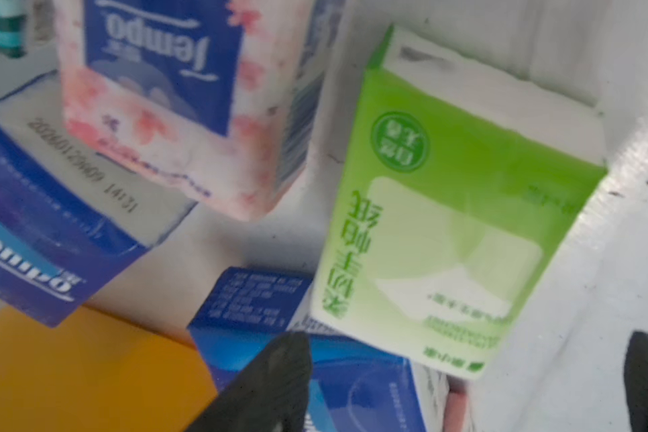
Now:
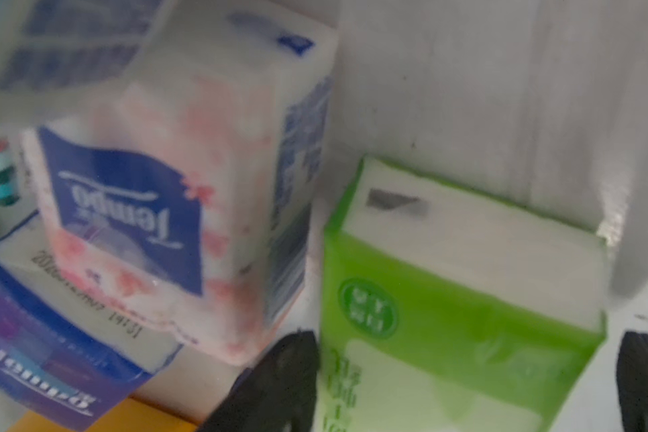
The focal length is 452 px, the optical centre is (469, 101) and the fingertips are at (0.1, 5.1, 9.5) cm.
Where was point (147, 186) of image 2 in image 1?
[190, 12]
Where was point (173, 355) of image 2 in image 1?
[163, 234]
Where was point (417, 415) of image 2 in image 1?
[428, 255]
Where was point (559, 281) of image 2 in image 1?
[568, 129]
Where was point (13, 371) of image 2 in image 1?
out of view
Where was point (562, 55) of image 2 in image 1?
out of view
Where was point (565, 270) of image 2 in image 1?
[572, 123]
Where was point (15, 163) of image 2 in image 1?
[30, 8]
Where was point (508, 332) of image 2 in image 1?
[524, 164]
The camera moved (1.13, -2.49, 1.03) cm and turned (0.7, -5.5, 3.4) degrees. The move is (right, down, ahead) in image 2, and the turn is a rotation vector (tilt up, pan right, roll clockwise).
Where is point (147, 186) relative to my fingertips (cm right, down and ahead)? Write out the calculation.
Match in image 1: (190, 12)
Lens distortion: small, but non-square pixels can throw off triangulation
Depth by eye ≈ 7.8 cm
Right of the camera = (x - centre x) × depth / focal length = (147 - 469) × 7.8 / 452 = -5.6 cm
Down from the camera = (y - centre y) × depth / focal length = (186 - 101) × 7.8 / 452 = 1.5 cm
Offset = (right, down, depth) - fingertips = (-5.6, 1.5, 7.8) - (0.1, 5.1, 9.5) = (-5.7, -3.6, -1.7) cm
Between the fingers? no
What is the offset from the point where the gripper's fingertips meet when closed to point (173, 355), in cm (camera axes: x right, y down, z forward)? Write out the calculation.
Match in image 1: (163, 234)
Lens distortion: small
Without the rotation = (163, 234) rotated by (-0.7, 5.5, -3.4) degrees = (229, 248)
Shift in y = 248 - 355 = -107 px
Pixels from centre = 248 - 101 = 147 px
Depth = (focal length × move down - pixels from centre × move ahead) / shift = (452 × (-2.49) - 147 × 1.03) / (-107) = (-1125.48 - 151.41) / (-107) = -1276.89 / (-107) = 11.9 cm
Right of the camera ≈ -7.8 cm
Down from the camera ≈ 6.2 cm
Offset = (right, down, depth) - fingertips = (-7.8, 6.2, 11.9) - (0.1, 5.1, 9.5) = (-7.9, 1.1, 2.4) cm
Between the fingers? no
